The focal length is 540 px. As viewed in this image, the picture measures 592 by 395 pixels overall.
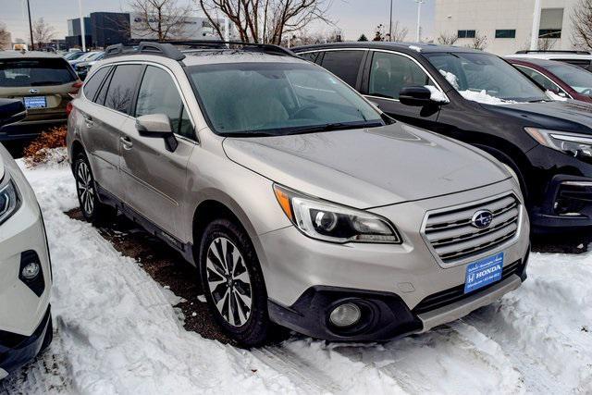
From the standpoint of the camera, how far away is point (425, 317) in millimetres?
2611

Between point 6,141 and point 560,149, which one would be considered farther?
point 6,141

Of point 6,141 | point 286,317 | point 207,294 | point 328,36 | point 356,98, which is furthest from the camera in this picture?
point 328,36

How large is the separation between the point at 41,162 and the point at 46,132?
2.56ft

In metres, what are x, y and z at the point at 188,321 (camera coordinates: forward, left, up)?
(3.40, 0.68, -0.79)

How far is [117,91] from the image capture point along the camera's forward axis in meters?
4.63

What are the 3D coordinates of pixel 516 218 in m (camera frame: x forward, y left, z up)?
(3.07, -1.26, -0.12)

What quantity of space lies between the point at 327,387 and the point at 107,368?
1.17m

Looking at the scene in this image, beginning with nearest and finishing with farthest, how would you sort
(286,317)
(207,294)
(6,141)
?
(286,317), (207,294), (6,141)

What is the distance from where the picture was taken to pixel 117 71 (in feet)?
15.6

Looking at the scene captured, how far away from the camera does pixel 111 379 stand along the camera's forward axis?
2.74m

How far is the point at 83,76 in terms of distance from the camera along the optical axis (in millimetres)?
13055

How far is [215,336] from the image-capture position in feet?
10.6

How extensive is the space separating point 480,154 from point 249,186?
61.8 inches

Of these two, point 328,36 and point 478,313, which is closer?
point 478,313

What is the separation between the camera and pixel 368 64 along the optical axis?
5.85 meters

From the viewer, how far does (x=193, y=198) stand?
10.6 ft

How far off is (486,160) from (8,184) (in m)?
2.68

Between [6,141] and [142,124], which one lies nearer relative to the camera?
[142,124]

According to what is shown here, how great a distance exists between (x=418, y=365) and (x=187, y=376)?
1.22 m

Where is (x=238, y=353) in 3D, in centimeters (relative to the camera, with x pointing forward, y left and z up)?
(301, 32, -88)

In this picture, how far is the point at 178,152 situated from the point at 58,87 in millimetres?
5599

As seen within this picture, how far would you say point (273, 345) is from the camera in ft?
10.2
